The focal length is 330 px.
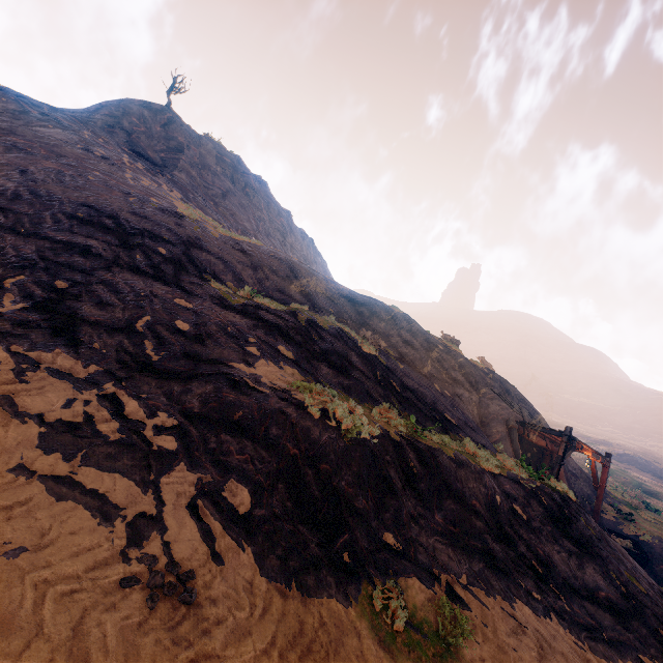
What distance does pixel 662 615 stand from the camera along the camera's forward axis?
281 inches

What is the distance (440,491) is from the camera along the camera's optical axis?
6770 mm

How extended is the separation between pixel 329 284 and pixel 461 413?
27.0 ft

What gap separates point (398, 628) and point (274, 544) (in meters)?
1.84

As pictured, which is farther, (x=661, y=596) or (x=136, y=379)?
(x=661, y=596)

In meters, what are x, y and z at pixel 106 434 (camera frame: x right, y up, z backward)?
(-3.05, -1.39, -4.48)

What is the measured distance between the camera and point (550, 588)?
6.38 metres

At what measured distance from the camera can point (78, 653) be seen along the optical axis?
2469mm

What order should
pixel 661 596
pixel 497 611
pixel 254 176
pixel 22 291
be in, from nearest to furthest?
pixel 497 611 → pixel 22 291 → pixel 661 596 → pixel 254 176

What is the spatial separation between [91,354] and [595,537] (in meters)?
12.2

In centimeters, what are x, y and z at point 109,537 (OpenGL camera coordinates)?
(-224, -208, -335)

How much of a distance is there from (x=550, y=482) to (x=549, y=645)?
17.0 ft

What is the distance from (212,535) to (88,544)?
4.10 feet

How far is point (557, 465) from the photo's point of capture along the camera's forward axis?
13898 mm

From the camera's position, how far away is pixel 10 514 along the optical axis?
313 centimetres

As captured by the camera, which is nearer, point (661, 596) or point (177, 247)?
point (661, 596)

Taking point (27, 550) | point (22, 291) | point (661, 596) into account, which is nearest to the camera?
point (27, 550)

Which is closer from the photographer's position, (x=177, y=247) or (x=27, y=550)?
(x=27, y=550)

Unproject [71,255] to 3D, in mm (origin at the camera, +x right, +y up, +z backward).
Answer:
(-7131, 2092, -9109)

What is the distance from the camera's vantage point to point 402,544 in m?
5.43

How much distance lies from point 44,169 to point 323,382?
1498 cm

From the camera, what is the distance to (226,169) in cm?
3216

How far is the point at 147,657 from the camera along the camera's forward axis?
8.65 ft
